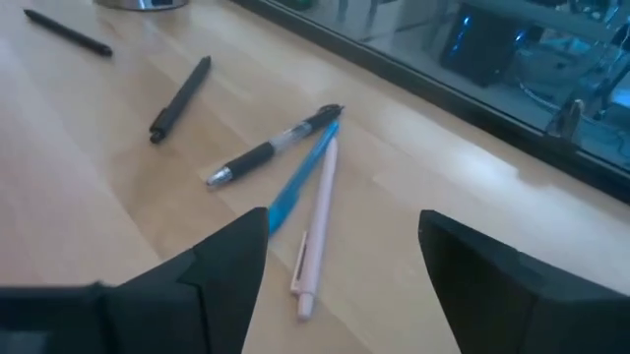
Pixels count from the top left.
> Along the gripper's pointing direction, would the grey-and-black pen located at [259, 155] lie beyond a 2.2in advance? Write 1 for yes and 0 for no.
1
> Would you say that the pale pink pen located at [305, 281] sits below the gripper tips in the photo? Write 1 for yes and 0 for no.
1
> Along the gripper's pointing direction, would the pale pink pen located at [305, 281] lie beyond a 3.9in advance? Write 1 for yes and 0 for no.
0
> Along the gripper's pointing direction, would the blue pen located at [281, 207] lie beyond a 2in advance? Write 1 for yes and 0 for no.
1
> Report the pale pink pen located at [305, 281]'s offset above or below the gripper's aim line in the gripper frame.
2.1in down
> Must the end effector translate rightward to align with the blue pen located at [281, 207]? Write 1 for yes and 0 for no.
0
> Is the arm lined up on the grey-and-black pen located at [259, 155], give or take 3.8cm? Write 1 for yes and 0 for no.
0
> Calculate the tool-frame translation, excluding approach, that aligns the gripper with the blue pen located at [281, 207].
1.2in left, then 1.2in down
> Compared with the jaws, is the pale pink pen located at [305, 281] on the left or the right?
Left!
